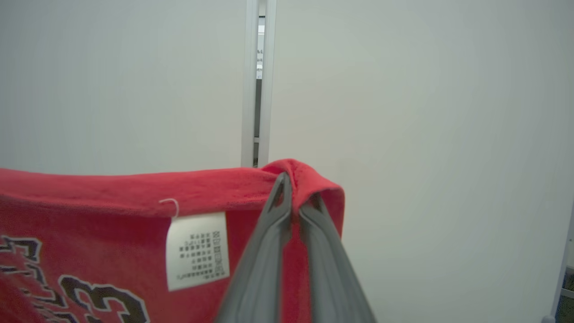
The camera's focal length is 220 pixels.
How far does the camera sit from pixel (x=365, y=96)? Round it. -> 0.66 m
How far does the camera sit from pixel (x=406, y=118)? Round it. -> 0.65 m
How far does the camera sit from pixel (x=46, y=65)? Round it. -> 0.72 m
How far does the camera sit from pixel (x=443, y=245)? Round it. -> 0.66 m
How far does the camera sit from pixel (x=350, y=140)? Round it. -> 0.67 m
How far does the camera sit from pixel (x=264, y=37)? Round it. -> 0.67 m
